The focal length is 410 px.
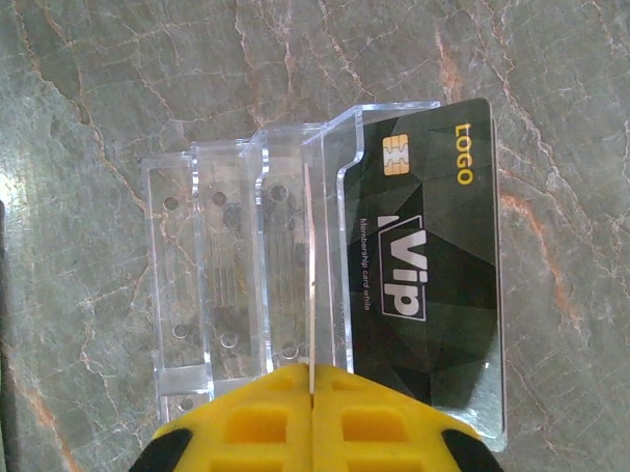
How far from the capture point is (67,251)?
18.9 cm

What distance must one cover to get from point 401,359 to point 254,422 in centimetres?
6.1

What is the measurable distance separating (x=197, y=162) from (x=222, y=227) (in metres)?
0.034

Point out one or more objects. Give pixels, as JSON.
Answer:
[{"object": "clear tiered rack", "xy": [228, 287]}]

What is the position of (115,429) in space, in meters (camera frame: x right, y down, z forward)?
(-0.097, 0.094, 0.196)

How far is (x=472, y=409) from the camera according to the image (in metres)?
0.106

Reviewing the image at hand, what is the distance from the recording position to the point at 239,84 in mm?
196

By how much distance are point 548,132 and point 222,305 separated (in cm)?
19.6

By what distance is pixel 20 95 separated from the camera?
0.599ft

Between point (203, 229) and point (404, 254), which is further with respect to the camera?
point (203, 229)

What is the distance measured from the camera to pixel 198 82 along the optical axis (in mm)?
193

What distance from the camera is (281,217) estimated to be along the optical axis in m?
0.197

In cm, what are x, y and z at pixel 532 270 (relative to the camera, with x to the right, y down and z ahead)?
(12.0, 1.9, 22.2)

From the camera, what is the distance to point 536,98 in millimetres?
218

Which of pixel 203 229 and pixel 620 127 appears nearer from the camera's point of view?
pixel 203 229

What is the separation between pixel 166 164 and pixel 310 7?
0.105m

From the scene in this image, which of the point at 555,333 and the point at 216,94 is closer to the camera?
the point at 216,94

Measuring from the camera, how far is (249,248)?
199mm
